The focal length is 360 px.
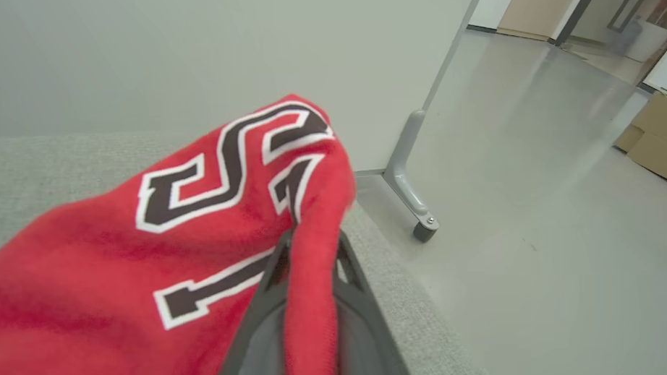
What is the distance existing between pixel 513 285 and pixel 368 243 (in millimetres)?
688

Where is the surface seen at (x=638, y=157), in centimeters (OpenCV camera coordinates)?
(126.5, -12.4, 157.0)

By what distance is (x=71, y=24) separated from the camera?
17.24 inches

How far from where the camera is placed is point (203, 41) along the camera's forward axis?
52.8 centimetres

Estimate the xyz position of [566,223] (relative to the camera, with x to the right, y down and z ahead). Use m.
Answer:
(0.657, 0.104, 1.057)

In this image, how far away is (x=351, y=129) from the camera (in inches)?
30.20

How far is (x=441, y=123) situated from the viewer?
1392mm

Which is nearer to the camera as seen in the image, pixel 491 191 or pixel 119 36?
pixel 119 36

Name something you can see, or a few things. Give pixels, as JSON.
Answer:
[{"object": "red garment", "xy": [53, 290]}]

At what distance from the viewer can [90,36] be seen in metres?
0.46

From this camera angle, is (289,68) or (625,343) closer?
(289,68)

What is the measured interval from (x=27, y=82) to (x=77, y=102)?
0.06 m

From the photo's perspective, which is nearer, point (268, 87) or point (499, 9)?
point (268, 87)

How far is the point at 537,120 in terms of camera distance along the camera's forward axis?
1677mm

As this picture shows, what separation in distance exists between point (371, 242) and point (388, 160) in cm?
63.7

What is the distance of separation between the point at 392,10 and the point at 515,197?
72.8 centimetres

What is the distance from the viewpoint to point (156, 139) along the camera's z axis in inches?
11.56

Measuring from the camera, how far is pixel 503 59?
243.7cm
